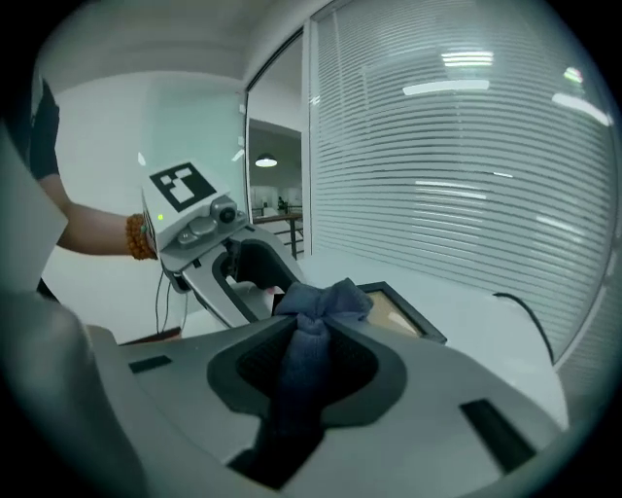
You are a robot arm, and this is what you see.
Which is the more distant of the point at (221,206) and the point at (389,265)?
=> The point at (389,265).
Distance of the point at (231,231) from the lens?
=> Around 14.9 cm.
Is the point at (418,232) less than 68 cm from the camera?
=> Yes.
What depth would a depth sensor at the camera report for the point at (327,198)?
=> Around 58.7 cm.
I'm checking: the point at (422,171) further than 10 cm from the camera?
=> Yes.
Estimate how far from the lens the point at (254,253) is.
=> Around 16.7 cm.
